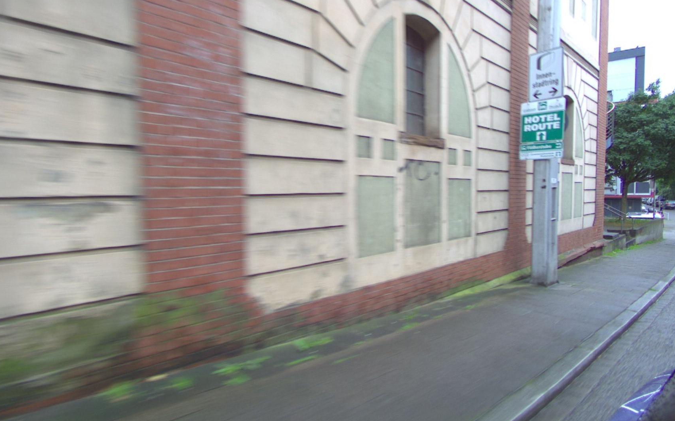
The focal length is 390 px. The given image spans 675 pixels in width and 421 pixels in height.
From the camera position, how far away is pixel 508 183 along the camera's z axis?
781 cm

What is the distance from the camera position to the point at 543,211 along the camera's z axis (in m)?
7.67

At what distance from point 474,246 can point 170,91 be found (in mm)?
5484

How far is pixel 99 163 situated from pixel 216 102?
3.43 ft

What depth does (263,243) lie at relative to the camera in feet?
12.1

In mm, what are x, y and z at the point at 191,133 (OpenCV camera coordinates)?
(-1182, -599, 3138)

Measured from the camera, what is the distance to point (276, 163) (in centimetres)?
377

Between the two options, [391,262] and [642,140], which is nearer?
[391,262]

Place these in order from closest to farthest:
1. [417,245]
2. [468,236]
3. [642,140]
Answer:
[417,245]
[468,236]
[642,140]

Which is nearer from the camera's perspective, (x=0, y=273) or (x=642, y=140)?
(x=0, y=273)

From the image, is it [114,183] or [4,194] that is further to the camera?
[114,183]

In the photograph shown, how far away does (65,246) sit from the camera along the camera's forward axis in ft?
8.40

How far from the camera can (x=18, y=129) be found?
7.75 ft

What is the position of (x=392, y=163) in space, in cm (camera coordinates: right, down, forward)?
(71, -59, 514)

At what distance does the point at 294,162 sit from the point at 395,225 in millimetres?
1855

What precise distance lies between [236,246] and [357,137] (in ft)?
6.52

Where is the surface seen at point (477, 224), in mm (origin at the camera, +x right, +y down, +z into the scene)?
(2378, 232, 6861)

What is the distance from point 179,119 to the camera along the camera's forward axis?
3072 mm

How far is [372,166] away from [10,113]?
3.52 metres

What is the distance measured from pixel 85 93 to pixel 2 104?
0.47 metres

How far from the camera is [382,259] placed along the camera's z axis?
16.5 feet

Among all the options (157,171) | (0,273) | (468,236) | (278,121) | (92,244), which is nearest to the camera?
(0,273)

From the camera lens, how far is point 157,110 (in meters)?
2.95
